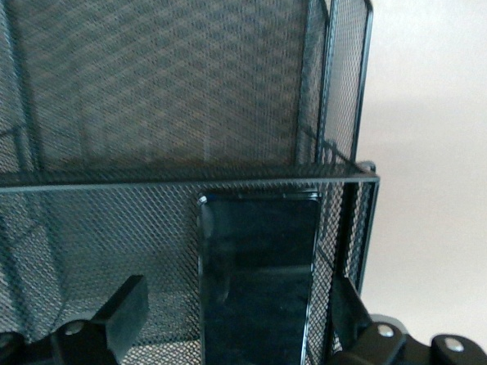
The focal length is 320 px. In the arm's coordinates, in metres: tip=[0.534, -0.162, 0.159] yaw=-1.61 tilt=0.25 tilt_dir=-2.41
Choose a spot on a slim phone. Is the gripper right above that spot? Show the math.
Slim phone: at (259, 236)
Going straight down, the gripper lands at: (237, 257)
Error right in the image ≈ 0.012 m
Error up in the image ≈ 0.013 m
Image right, in the arm's axes = (cos(yaw), sin(yaw)) = (cos(-1.61), sin(-1.61)) = (-0.039, -0.999)
Image up, in the arm's axes = (-sin(yaw), cos(yaw)) = (0.999, -0.039)
Move = error right × image right + error up × image up = 0.012 × (-0.039, -0.999) + 0.013 × (0.999, -0.039) = (0.013, -0.012) m
Target = tip + move = (0.534, -0.162) + (0.013, -0.012) = (0.547, -0.174) m
Length of the move = √(0.013² + (-0.012)²) = 0.018 m
Lined up (within 0.02 m)? 0.018 < 0.02, so yes
